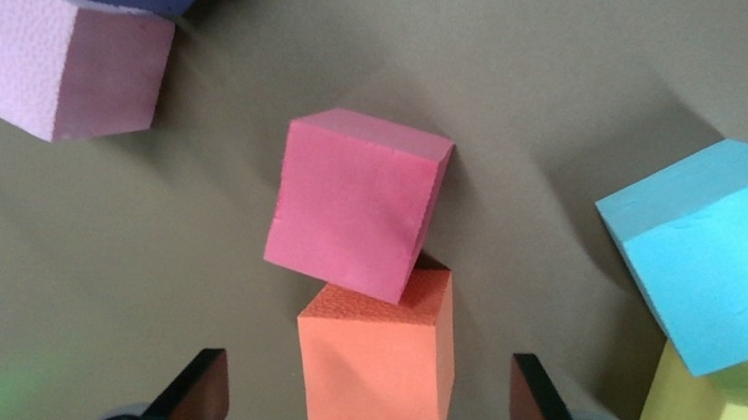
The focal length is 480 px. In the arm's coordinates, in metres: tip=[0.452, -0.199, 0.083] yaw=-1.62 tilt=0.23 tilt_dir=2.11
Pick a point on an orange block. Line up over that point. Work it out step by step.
Orange block: pixel (378, 359)
Going straight down, the gripper lands at: (390, 332)
Gap right in the image ≈ -0.005 m
Gap up in the image ≈ -0.013 m
Image right, in the arm's axes = (cos(yaw), sin(yaw)) = (cos(-1.62), sin(-1.62)) = (-0.049, -0.999)
Image up, in the arm's axes = (-sin(yaw), cos(yaw)) = (0.999, -0.049)
Move = gap right × image right + gap up × image up = -0.005 × (-0.049, -0.999) + (-0.013) × (0.999, -0.049) = (-0.013, 0.006) m
New position = tip + move = (0.452, -0.199) + (-0.013, 0.006) = (0.439, -0.193) m
Length of the move = √((-0.013)² + 0.006²) = 0.014 m
Lined up before the move (within 0.02 m)? 0.014 < 0.02, so yes
